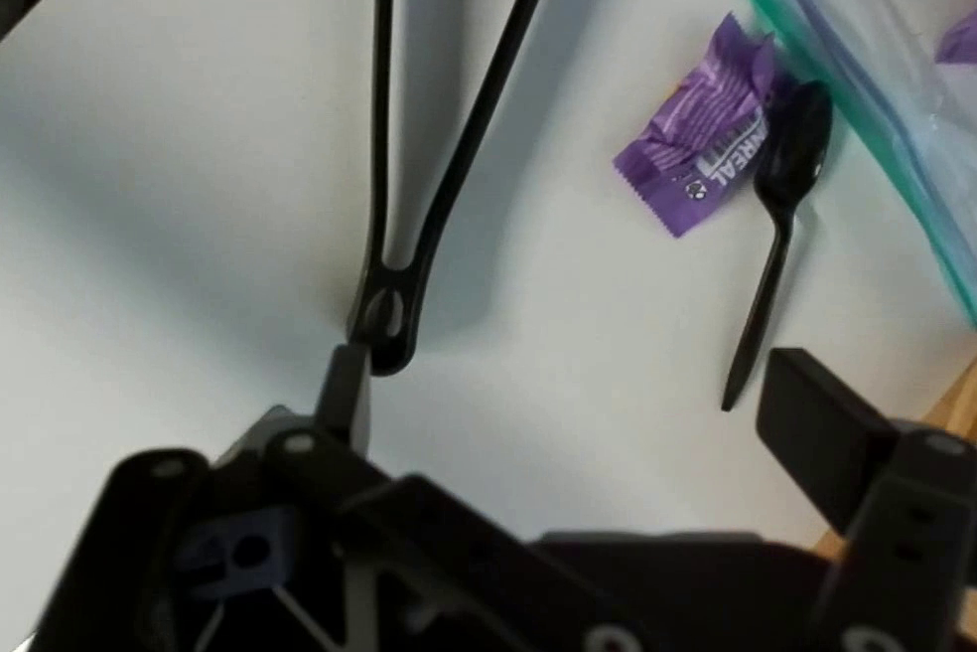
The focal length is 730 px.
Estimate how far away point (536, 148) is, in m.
0.27
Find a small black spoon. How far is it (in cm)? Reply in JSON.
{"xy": [789, 151], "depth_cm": 27.4}
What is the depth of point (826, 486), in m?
0.14
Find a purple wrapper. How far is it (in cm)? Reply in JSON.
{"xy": [704, 135], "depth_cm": 26.7}
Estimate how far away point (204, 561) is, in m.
0.11
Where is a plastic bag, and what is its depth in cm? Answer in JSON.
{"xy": [898, 135], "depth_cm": 28.1}
